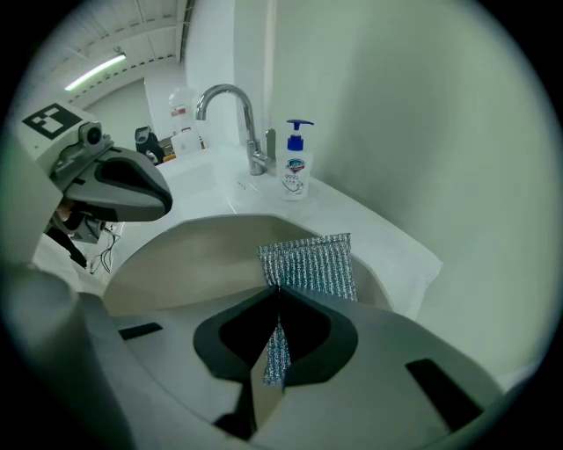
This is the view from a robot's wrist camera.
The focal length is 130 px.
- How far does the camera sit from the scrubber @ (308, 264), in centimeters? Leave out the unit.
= 12.3
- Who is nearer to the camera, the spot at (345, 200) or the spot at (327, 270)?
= spot at (327, 270)
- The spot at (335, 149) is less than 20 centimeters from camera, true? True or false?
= False
